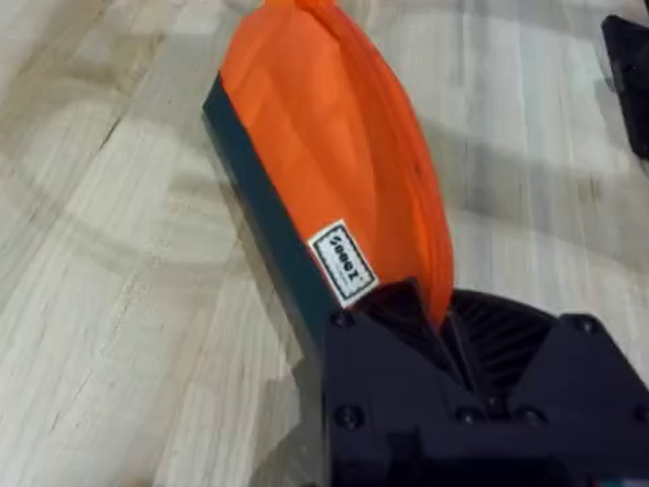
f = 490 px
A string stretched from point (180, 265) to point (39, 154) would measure 10.4 cm.
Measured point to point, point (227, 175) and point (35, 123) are 11.4 cm apart.
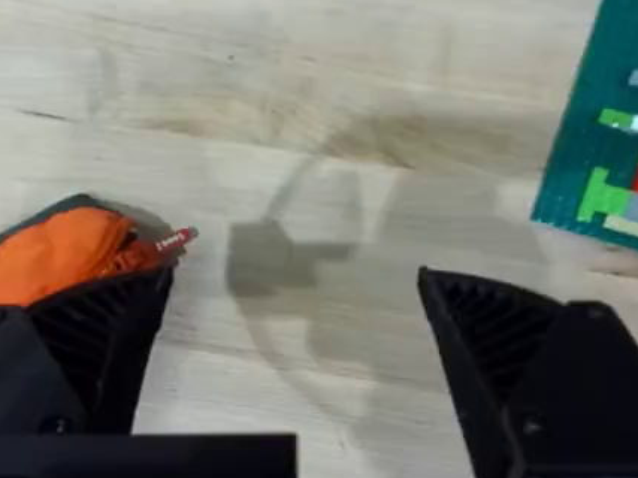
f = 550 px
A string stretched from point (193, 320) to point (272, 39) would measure 18.5 cm.
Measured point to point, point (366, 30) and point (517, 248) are 16.2 cm apart.
